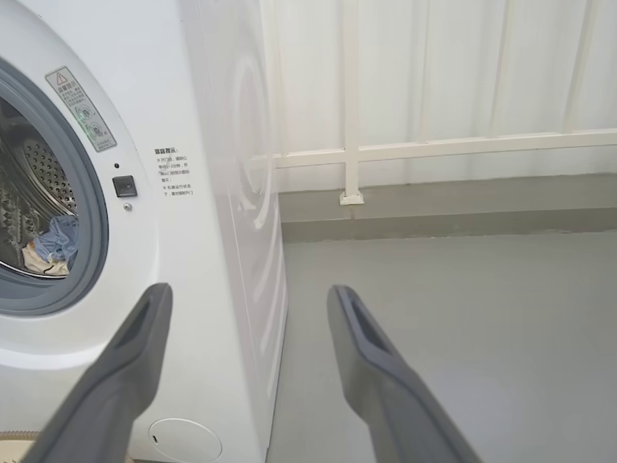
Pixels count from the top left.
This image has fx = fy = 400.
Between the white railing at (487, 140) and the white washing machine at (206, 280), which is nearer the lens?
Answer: white washing machine
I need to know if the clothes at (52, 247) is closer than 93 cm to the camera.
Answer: Yes.
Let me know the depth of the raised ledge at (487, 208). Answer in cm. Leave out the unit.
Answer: 123.2
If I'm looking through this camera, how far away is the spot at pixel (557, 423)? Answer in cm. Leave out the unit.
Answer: 64.7
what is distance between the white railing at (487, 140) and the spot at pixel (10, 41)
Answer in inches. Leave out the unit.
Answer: 48.7
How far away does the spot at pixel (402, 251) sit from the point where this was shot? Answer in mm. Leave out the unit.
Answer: 1176
